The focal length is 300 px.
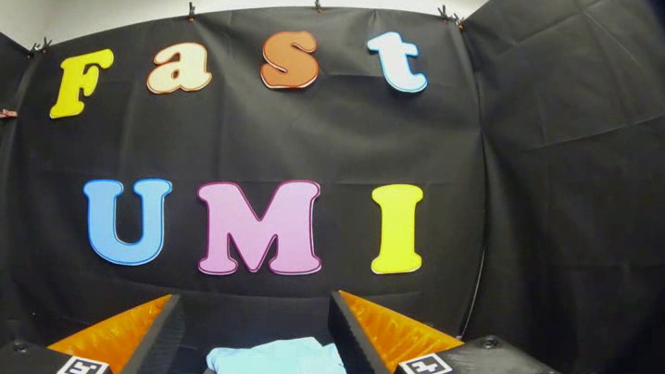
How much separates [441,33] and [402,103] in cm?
45.2

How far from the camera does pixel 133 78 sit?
0.838 metres

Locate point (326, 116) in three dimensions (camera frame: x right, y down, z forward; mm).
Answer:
(-13, -246, 905)

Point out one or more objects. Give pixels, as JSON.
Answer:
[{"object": "thin dark cable", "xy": [477, 287]}]

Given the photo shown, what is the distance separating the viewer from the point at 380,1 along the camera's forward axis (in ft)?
3.757

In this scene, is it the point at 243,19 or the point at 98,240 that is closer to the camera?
the point at 98,240

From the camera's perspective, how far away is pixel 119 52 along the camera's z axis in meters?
0.848

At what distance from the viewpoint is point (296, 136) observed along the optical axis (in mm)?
880

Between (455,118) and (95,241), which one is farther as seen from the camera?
(455,118)

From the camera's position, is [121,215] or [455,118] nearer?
[121,215]

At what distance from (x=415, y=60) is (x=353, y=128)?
0.396 meters

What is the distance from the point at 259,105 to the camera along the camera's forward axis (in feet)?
2.897

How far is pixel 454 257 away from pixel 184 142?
92.9 centimetres

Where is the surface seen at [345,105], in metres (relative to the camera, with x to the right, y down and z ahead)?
(0.050, -0.290, 0.919)

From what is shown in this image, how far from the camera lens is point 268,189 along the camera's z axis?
839mm

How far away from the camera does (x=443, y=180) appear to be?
0.913 metres

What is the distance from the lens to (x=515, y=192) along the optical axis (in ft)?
2.675

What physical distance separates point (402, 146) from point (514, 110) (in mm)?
408
